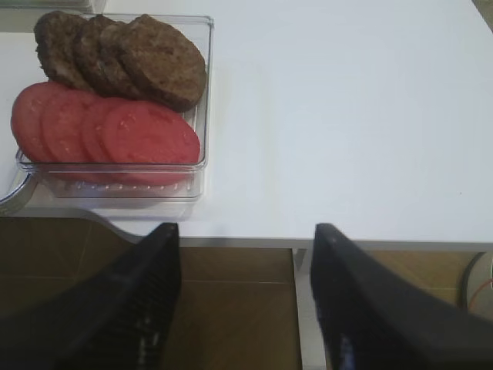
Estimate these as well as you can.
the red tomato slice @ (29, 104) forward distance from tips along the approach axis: 0.170 meters.
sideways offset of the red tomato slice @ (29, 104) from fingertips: 0.157 meters to the left.
